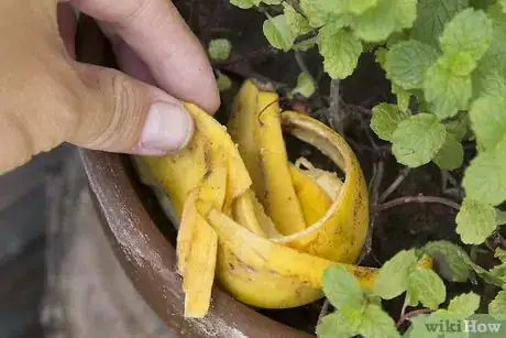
Say whether the plant stem @ (417, 200) sits closer to the lens than the green leaf @ (447, 90) does.
no
Which is closer to where the photo was taken from, point (477, 80) or the banana peel @ (262, 206)?
point (477, 80)
nearer the camera? point (10, 230) or point (131, 225)
point (131, 225)
Depth reading at point (430, 36)? No need to be exact.
0.32 metres
Between the green leaf @ (447, 90) and the banana peel @ (262, 206), what's the distance? No need to be exact.
0.09 metres
How much distance lies between the plant stem @ (417, 200) and point (131, 225), point to point? No need to be exact.
0.09 metres
